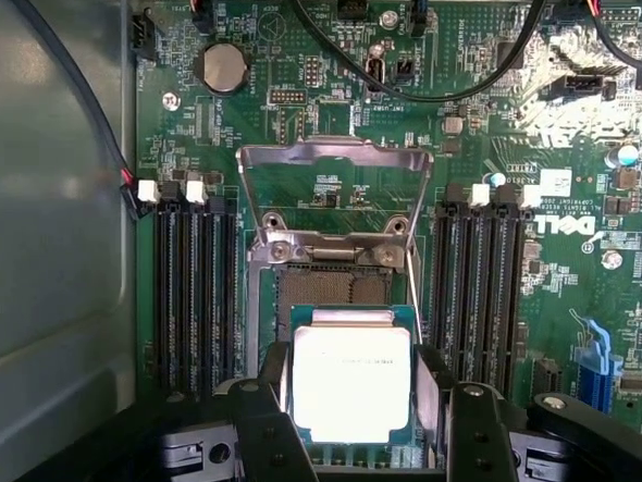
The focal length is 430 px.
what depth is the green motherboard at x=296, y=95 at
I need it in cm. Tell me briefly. 19 cm.
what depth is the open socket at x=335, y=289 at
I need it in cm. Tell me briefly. 19 cm.
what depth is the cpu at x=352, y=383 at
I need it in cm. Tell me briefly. 14 cm.
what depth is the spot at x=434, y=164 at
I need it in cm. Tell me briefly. 19 cm.
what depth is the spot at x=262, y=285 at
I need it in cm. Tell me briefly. 19 cm.
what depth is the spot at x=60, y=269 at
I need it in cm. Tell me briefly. 15 cm.
